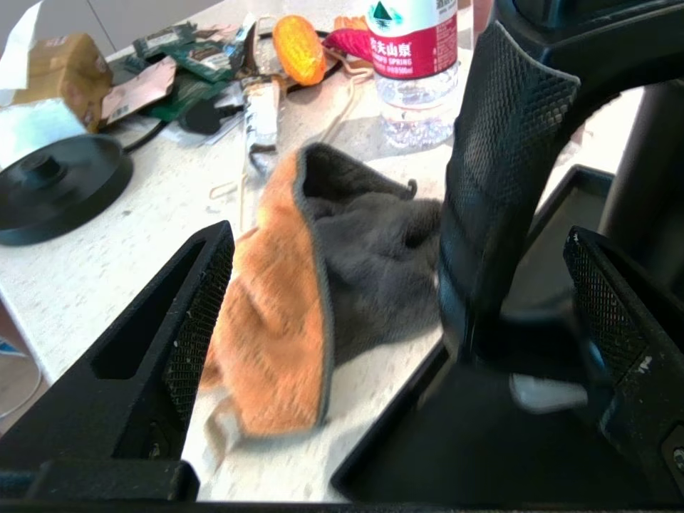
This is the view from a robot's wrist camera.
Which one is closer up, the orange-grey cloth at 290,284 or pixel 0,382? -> The orange-grey cloth at 290,284
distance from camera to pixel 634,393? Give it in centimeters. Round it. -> Approx. 9 centimeters
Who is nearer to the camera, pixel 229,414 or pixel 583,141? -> Pixel 229,414
